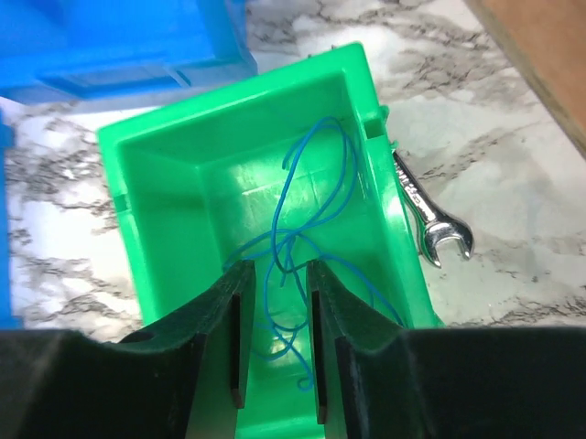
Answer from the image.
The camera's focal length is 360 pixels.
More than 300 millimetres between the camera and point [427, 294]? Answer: No
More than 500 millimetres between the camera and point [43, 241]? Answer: No
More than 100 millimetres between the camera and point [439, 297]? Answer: Yes
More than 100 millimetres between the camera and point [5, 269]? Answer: Yes
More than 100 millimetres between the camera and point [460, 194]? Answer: Yes
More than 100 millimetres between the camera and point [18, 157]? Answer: Yes
